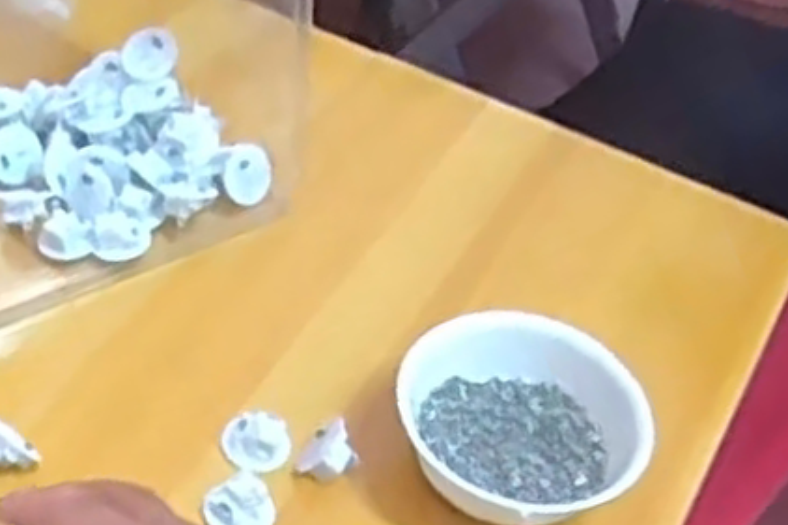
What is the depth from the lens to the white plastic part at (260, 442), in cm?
61.0
